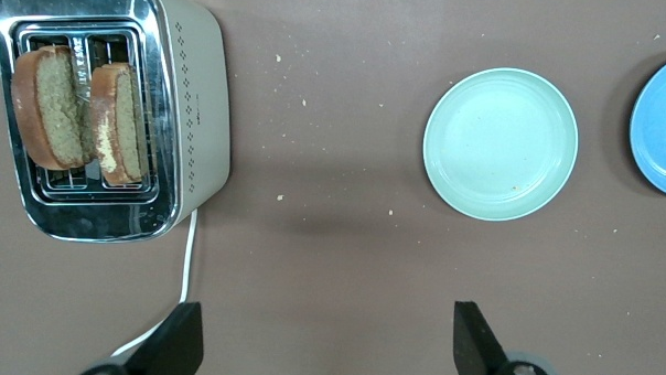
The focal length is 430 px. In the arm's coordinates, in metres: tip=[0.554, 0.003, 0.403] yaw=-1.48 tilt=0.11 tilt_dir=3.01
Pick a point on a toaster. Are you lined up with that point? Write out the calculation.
Toaster: at (114, 18)
Going straight down, the gripper lands at: (356, 136)
Error right in the picture ≈ -0.201 m
Error up in the picture ≈ 0.138 m
Picture right, in the arm's axes = (cos(yaw), sin(yaw)) = (cos(-1.48), sin(-1.48)) = (0.091, -0.996)
Picture up, in the arm's axes = (-sin(yaw), cos(yaw)) = (0.996, 0.091)
Move = error right × picture right + error up × picture up = -0.201 × (0.091, -0.996) + 0.138 × (0.996, 0.091) = (0.119, 0.213) m
Target = tip + move = (0.554, 0.003) + (0.119, 0.213) = (0.673, 0.216) m
Length of the move = √(0.119² + 0.213²) = 0.244 m
Lined up (within 0.02 m)? 0.244 ≥ 0.02, so no
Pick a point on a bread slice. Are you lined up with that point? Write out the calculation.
Bread slice: at (118, 138)
Going straight down, the gripper lands at: (356, 136)
Error right in the picture ≈ -0.186 m
Error up in the picture ≈ 0.039 m
Picture right, in the arm's axes = (cos(yaw), sin(yaw)) = (cos(-1.48), sin(-1.48)) = (0.091, -0.996)
Picture up, in the arm's axes = (-sin(yaw), cos(yaw)) = (0.996, 0.091)
Move = error right × picture right + error up × picture up = -0.186 × (0.091, -0.996) + 0.039 × (0.996, 0.091) = (0.022, 0.189) m
Target = tip + move = (0.554, 0.003) + (0.022, 0.189) = (0.576, 0.192) m
Length of the move = √(0.022² + 0.189²) = 0.190 m
Lined up (within 0.02 m)? 0.190 ≥ 0.02, so no
